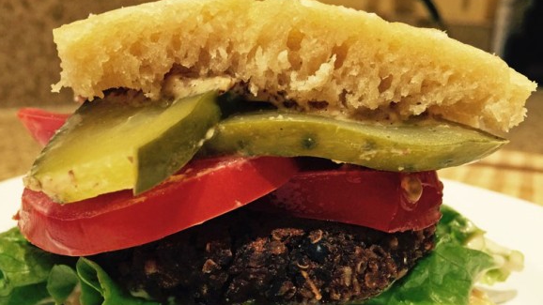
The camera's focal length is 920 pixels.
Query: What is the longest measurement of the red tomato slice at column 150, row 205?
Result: ~6.9 cm
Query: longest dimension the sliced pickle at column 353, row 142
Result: ~7.2 cm
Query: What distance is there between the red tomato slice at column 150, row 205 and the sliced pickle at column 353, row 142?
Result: ~5.3 cm
